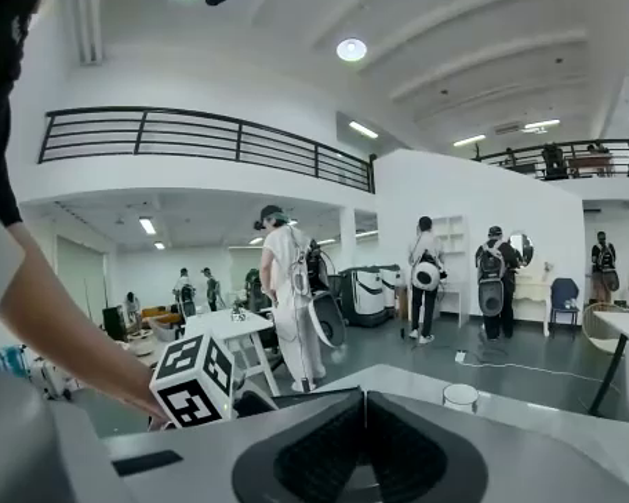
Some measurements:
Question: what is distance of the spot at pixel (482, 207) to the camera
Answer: 9.2ft.

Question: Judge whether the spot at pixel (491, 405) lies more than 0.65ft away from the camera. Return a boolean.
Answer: True

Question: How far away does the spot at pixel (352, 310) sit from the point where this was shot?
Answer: 11.8ft.

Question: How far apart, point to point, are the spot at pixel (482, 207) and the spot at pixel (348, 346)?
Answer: 10.5ft.

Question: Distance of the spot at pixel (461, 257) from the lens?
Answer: 10.0ft.

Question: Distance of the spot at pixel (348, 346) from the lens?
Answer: 9.0ft.

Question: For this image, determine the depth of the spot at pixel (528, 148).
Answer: 9.9ft.

